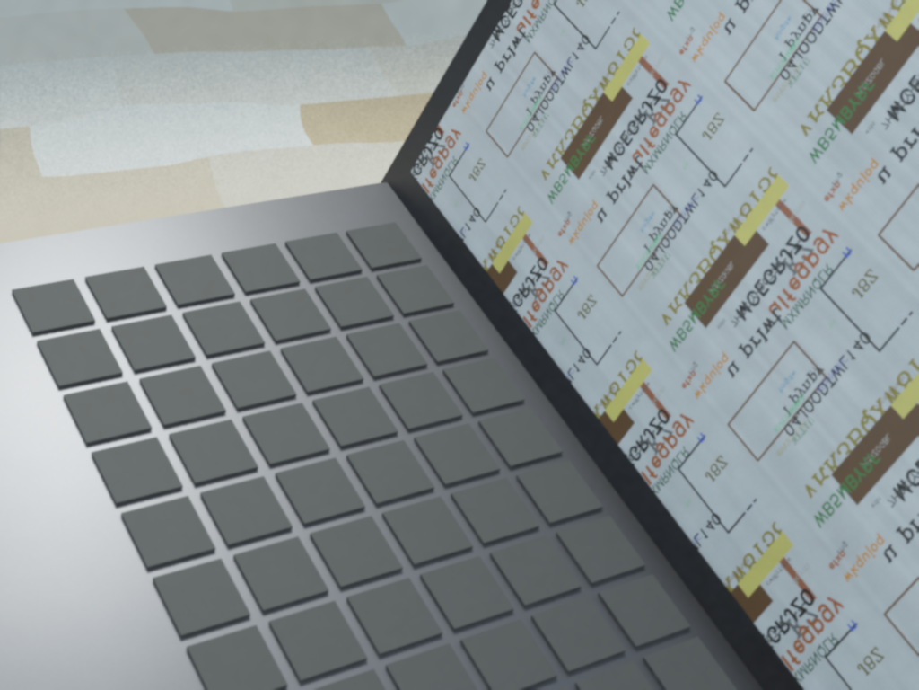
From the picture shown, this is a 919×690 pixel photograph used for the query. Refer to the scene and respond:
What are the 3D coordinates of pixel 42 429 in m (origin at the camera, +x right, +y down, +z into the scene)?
(-0.097, 0.019, 0.358)

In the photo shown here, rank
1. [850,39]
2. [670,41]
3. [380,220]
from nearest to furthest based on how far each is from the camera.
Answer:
[850,39] < [670,41] < [380,220]

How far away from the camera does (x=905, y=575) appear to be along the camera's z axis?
326 mm

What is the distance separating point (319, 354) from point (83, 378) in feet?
0.198

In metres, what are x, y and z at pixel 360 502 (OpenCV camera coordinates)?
(-0.023, 0.037, 0.363)

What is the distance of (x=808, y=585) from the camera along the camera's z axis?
343 mm

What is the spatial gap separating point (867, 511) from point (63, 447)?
18.1 cm

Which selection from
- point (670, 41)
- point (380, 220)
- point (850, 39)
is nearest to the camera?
point (850, 39)

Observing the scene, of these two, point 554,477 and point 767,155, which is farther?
point 554,477

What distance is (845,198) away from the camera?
34.1 cm

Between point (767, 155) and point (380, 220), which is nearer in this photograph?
point (767, 155)

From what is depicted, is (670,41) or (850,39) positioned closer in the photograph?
(850,39)

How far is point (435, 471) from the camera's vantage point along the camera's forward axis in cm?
37.6

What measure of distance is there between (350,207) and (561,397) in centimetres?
8.9

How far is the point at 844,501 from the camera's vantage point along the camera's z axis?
13.28 inches

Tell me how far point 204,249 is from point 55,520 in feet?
0.334

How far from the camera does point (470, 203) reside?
0.429m

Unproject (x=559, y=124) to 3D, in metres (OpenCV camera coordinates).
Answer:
(0.026, -0.058, 0.405)

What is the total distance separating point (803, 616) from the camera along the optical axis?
1.128ft

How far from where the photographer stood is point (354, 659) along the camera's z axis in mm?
330

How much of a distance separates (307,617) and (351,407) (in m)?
0.066

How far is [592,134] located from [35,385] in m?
0.152

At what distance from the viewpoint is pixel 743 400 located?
358 mm
